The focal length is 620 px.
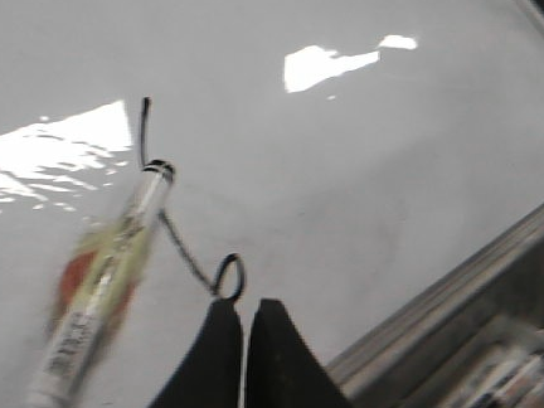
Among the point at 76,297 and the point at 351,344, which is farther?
the point at 351,344

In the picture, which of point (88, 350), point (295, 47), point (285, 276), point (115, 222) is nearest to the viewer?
point (88, 350)

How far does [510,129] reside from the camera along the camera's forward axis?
0.475 m

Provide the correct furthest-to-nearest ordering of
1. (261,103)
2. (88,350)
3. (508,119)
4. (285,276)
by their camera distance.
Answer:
(508,119) → (261,103) → (285,276) → (88,350)

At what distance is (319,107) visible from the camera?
0.384 meters

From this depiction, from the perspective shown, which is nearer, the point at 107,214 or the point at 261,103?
the point at 107,214

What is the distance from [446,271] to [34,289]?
0.772 feet

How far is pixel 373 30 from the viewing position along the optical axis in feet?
1.466

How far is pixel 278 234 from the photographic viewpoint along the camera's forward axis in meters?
0.327

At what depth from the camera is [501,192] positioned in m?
0.437

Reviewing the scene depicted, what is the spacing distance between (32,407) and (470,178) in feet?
1.017

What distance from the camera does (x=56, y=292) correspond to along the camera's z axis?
0.257 metres

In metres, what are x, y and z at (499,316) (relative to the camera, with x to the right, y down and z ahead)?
(0.215, 0.106, 0.611)

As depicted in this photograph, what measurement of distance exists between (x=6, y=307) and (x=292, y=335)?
18.2cm

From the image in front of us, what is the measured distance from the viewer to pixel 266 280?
0.311 metres

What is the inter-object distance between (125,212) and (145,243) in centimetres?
1.9

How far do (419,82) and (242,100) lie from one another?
15.6 centimetres

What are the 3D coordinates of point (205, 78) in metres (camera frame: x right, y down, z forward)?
(-0.038, -0.071, 0.347)

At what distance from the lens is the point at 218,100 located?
0.346m

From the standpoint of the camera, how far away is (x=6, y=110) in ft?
0.913

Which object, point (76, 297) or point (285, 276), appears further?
point (285, 276)

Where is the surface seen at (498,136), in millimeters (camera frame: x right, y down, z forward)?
(165, -50, 463)

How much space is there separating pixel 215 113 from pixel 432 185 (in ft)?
0.505
